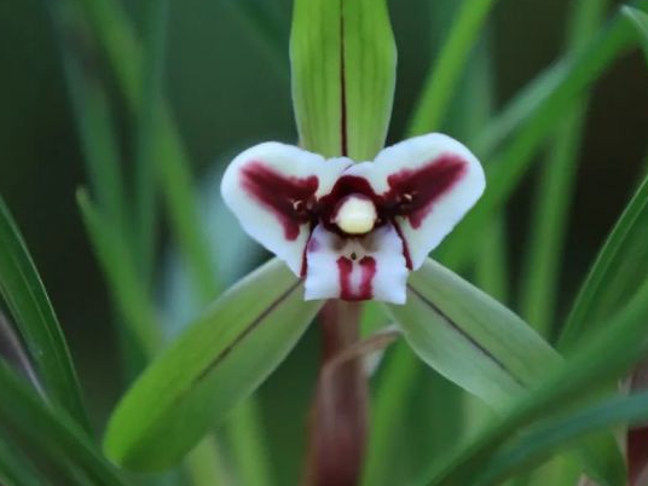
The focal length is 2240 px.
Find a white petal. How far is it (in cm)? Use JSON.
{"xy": [424, 187], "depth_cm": 23.0}
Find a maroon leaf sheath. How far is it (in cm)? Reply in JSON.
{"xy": [331, 458], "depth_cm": 25.5}
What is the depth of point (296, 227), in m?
0.229
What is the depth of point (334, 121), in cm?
23.9
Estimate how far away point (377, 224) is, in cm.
23.0
